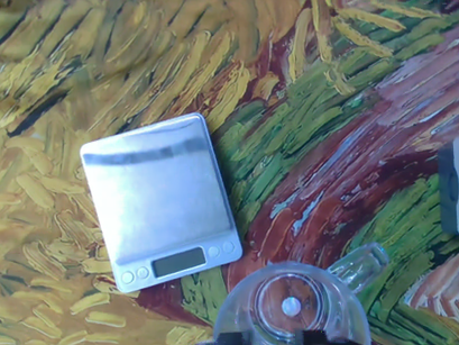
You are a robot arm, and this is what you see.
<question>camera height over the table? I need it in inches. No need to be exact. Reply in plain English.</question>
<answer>The camera is 17 inches above the table.</answer>
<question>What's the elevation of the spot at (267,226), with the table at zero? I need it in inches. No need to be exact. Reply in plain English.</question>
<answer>The spot at (267,226) is 0 inches above the table.</answer>
